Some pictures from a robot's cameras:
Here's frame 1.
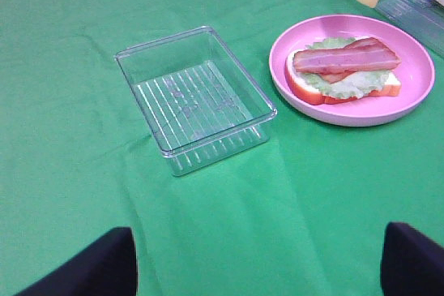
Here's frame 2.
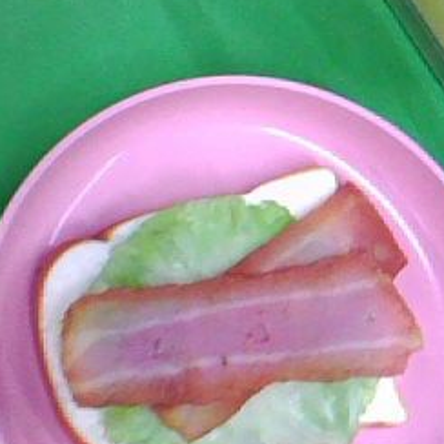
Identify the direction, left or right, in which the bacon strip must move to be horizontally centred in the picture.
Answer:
Left
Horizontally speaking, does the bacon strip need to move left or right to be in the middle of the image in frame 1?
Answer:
Left
